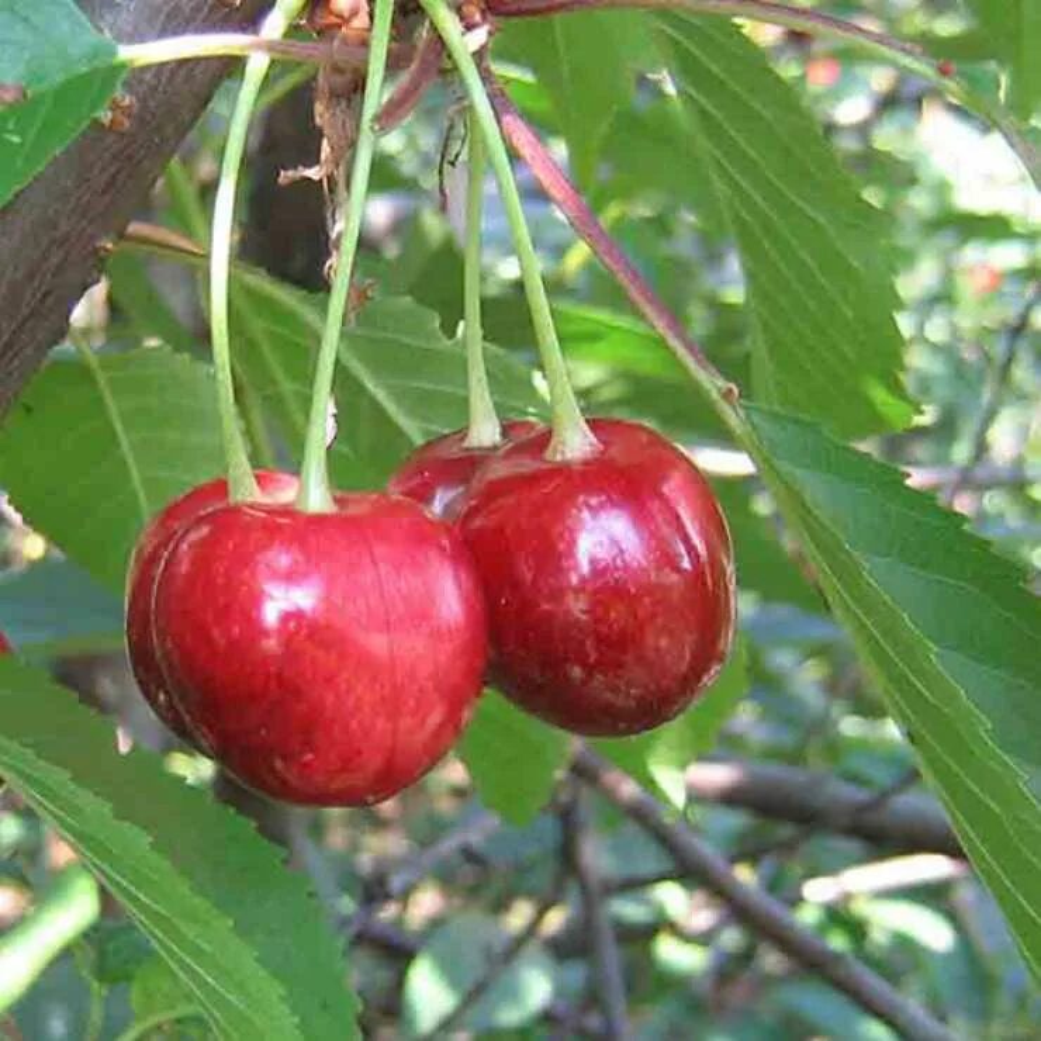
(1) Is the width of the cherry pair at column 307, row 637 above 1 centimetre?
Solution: yes
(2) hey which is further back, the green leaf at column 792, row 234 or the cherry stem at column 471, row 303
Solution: The green leaf.
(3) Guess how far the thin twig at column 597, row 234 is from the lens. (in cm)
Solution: The thin twig at column 597, row 234 sits about 25.1 centimetres away.
